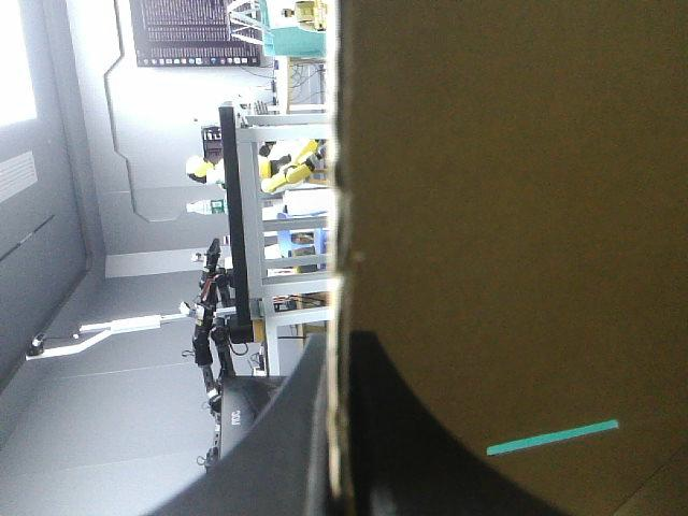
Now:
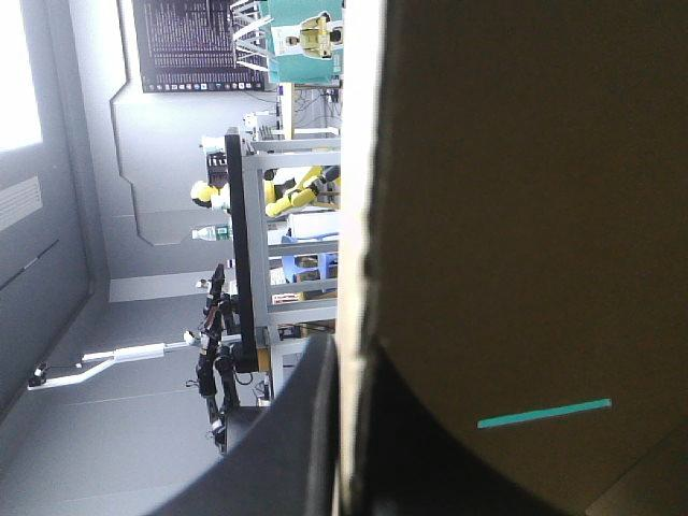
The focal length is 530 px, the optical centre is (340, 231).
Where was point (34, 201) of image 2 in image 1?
[29, 176]
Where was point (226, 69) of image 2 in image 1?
[221, 43]
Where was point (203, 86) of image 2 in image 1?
[198, 61]
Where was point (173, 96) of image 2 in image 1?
[168, 70]
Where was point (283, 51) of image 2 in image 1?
[278, 23]
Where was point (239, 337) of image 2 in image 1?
[234, 309]
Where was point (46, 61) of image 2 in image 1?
[39, 34]
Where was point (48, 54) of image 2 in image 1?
[41, 26]
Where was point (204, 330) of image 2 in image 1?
[200, 302]
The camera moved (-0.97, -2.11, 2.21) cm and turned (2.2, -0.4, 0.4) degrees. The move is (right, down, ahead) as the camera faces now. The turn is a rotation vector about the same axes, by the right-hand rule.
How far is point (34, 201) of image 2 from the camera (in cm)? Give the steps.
In image 1: (29, 176)
Lens distortion: small
Corrected for the turn = (29, 176) rotated by (-2.2, 0.4, -0.4) degrees = (35, 199)
Disparity in y = 199 − 201 = -2 px, too small to triangulate
Depth ≈ 505.8 cm
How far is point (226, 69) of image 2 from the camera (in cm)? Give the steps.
In image 1: (221, 43)
Lens distortion: small
Corrected for the turn = (221, 43) rotated by (-2.2, 0.4, -0.4) degrees = (225, 67)
Disparity in y = 67 − 69 = -2 px, too small to triangulate
Depth ≈ 592.3 cm
